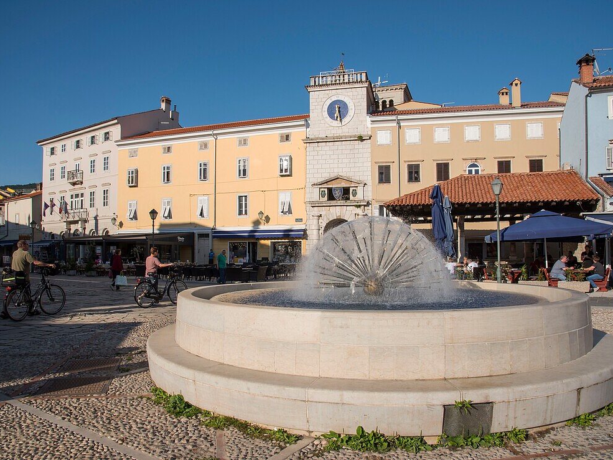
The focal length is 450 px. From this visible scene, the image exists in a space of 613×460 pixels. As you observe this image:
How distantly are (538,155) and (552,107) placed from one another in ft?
10.1

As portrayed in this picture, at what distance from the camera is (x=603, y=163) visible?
23.4 metres

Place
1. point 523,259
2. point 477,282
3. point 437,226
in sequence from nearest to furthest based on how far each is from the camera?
point 477,282 < point 437,226 < point 523,259

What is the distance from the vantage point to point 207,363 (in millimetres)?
4364

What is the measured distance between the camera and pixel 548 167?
27.5m

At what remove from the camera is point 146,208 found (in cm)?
3501

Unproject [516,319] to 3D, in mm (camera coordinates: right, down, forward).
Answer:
(1854, 784, 4022)

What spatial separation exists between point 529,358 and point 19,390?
523cm

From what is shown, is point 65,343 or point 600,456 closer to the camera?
point 600,456

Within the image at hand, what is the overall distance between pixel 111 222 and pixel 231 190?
11248 millimetres

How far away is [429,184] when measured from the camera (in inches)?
1125

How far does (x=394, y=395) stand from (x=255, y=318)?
4.57 ft

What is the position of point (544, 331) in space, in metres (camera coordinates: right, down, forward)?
(2.18, 0.93, 4.19)

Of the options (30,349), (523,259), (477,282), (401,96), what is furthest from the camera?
(401,96)

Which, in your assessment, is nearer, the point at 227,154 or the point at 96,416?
the point at 96,416

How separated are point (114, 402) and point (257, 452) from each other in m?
1.94

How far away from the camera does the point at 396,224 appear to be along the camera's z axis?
314 inches

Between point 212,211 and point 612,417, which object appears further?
point 212,211

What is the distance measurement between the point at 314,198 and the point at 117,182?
55.0ft

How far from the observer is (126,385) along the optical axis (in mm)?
5097

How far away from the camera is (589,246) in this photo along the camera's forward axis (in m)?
21.1

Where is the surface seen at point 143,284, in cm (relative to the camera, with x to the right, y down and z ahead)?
(-428, 144, 1185)

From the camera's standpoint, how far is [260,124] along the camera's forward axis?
32119 millimetres
